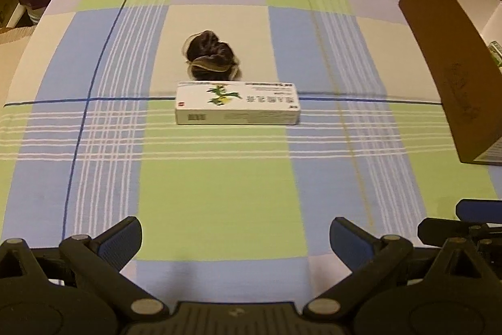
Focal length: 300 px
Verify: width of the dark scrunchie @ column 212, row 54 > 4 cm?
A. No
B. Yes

B

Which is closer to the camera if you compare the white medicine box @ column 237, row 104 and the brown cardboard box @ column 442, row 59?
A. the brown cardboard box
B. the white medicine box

B

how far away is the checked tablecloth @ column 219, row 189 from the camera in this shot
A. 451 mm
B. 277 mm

B

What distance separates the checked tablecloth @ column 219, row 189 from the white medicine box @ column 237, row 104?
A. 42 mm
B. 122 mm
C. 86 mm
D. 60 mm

C

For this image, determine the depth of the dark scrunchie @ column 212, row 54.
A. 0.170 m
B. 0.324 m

B

